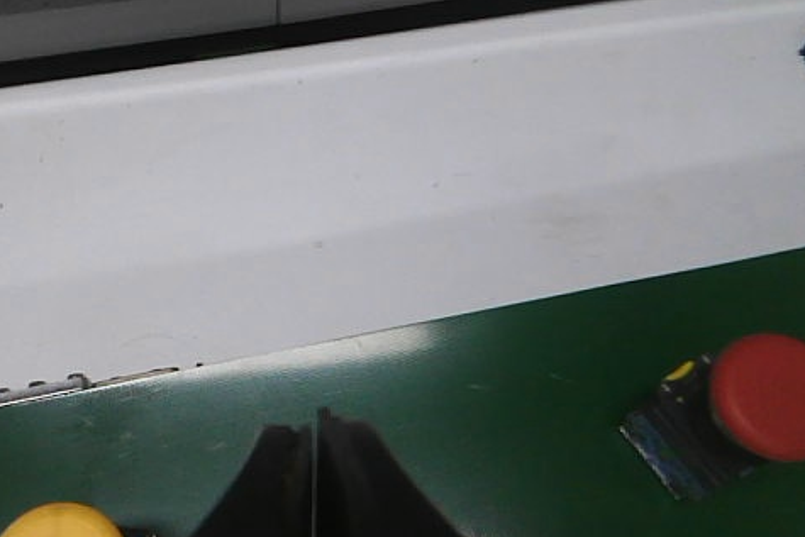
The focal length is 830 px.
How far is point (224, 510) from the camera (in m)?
0.086
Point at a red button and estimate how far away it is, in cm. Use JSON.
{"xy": [777, 392], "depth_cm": 25.2}
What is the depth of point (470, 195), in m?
0.420
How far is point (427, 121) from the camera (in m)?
0.436
